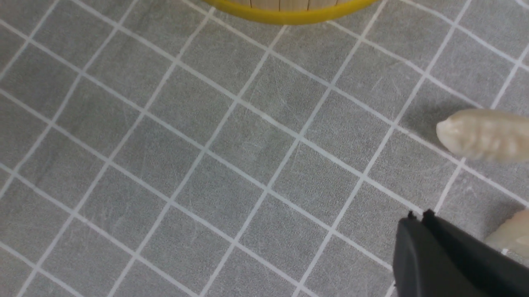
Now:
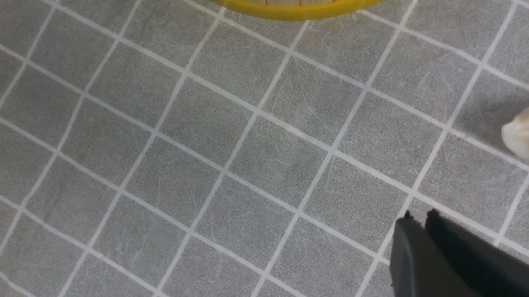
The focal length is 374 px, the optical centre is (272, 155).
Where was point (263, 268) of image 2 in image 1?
[233, 237]
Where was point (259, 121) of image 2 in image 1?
[238, 108]
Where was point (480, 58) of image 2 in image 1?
[424, 69]
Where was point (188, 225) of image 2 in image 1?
[169, 195]
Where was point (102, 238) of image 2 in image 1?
[88, 204]
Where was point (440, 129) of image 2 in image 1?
[388, 125]
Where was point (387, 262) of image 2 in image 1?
[339, 235]
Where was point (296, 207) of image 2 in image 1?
[266, 184]
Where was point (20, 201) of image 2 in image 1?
[13, 166]
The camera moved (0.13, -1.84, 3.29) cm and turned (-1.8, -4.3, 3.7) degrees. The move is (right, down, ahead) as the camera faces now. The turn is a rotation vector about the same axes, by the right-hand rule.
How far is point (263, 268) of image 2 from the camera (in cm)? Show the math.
Match in image 1: (233, 237)
Lens distortion: small
With the camera's turn undone = (233, 237) rotated by (1.8, 4.3, -3.7) degrees = (266, 226)
Disparity in y = 226 - 268 = -42 px
Pixels from centre = 226 - 155 = 71 px
Depth = (focal length * move down - pixels from centre * move ahead) / disparity = (374 * (-1.84) - 71 * 3.29) / (-42) = (-688.16 - 233.59) / (-42) = -921.75 / (-42) = 21.9 cm
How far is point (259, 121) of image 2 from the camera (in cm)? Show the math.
Match in image 1: (238, 108)
Lens distortion: small
With the camera's turn undone = (238, 108) rotated by (1.8, 4.3, -3.7) degrees = (263, 98)
Disparity in y = 98 - 121 = -23 px
Pixels from centre = 98 - 155 = -57 px
Depth = (focal length * move down - pixels from centre * move ahead) / disparity = (374 * (-1.84) - (-57) * 3.29) / (-23) = (-688.16 - (-187.53)) / (-23) = -500.63 / (-23) = 21.8 cm
